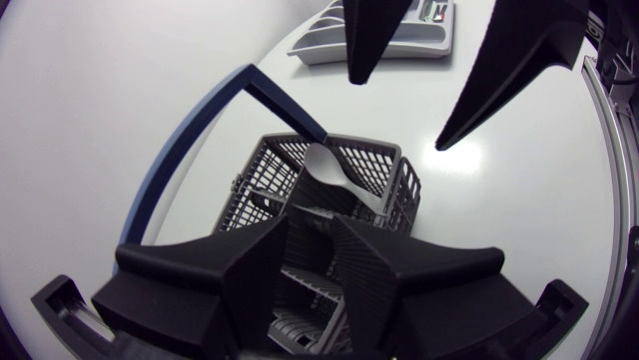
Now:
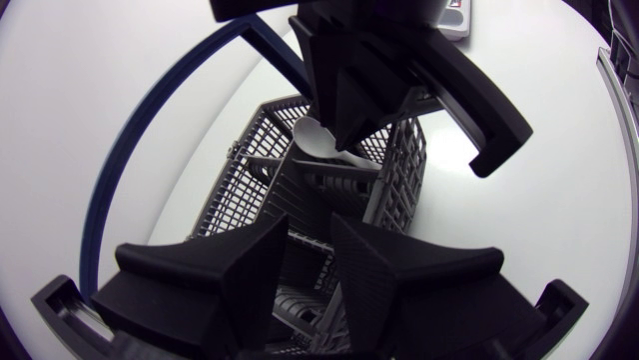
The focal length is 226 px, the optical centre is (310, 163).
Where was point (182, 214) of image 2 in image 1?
[180, 234]
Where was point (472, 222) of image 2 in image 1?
[448, 242]
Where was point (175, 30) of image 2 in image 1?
[163, 51]
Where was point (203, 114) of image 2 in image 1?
hidden
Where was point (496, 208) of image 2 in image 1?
[471, 228]
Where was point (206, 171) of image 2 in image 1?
[200, 192]
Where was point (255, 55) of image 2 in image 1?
hidden
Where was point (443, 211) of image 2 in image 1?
[421, 233]
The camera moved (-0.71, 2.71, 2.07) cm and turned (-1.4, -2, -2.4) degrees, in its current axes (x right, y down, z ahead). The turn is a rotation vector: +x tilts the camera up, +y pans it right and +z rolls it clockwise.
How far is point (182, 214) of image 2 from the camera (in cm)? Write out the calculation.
Same point in image 1: (180, 234)
Lens distortion: too large to triangulate
Depth ≈ 44.2 cm
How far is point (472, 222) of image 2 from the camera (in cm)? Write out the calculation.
Same point in image 1: (448, 242)
Lens distortion: too large to triangulate
Depth ≈ 16.6 cm
